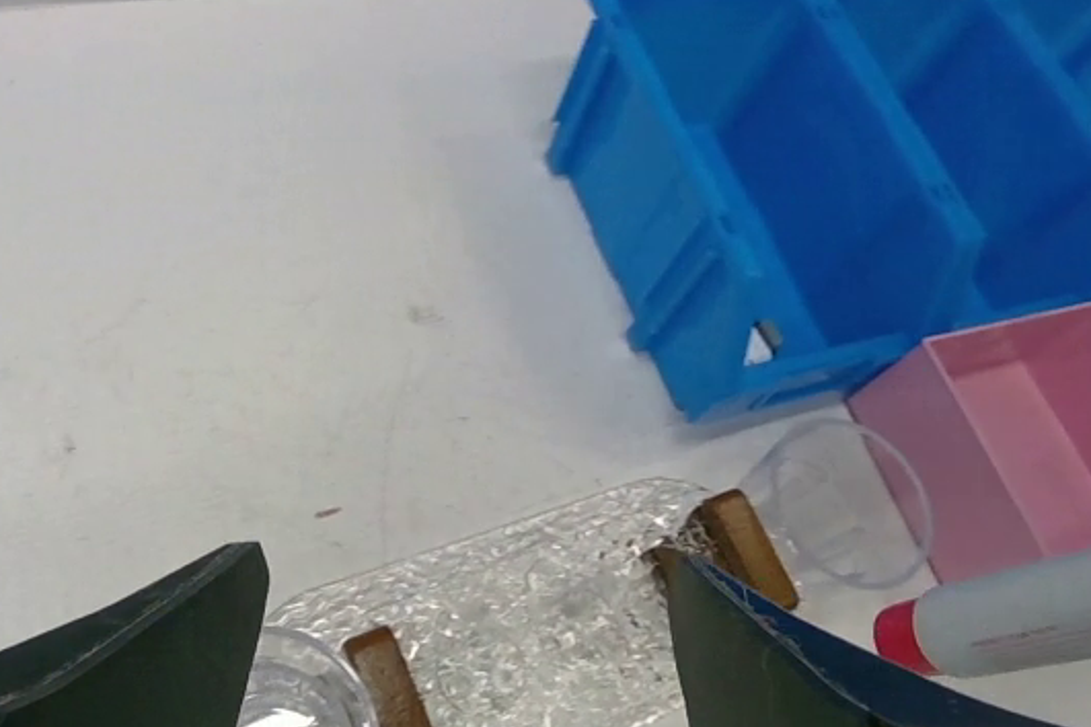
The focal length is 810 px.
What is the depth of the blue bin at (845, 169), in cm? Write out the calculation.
Real size ≈ 32.1 cm
Edges: (594, 227), (1062, 64)
Apparent size = √((1062 - 594)² + (227 - 64)²) = 496 px
Distance = focal length · real size / apparent size = 810 · 32.1 / 496 = 52.4 cm
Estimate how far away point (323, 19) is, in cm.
52.1
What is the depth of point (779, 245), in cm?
53.7
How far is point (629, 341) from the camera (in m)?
0.479
